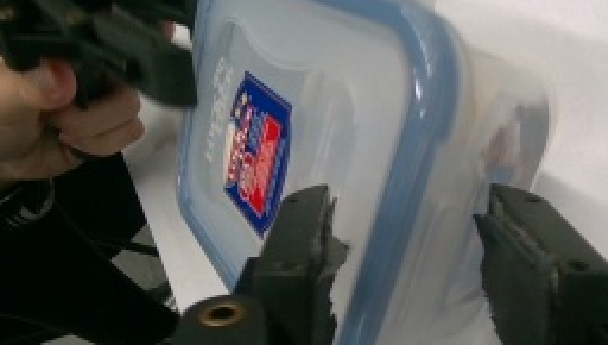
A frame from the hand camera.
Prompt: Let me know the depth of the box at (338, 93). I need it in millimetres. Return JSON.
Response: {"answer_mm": 115}

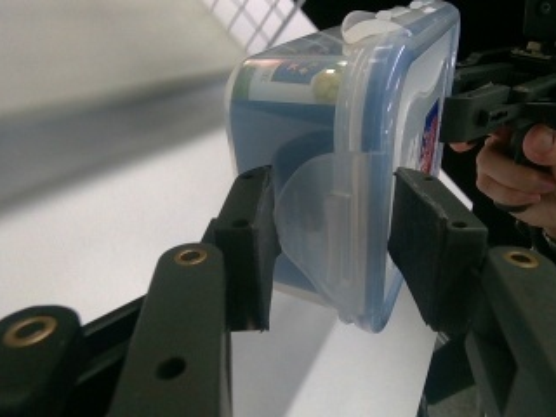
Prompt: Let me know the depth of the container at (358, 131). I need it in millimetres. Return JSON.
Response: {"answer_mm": 101}

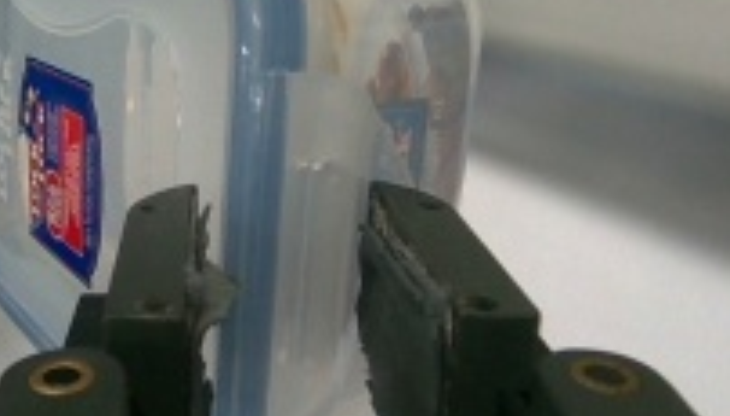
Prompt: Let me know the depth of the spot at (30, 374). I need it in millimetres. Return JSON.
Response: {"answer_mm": 63}

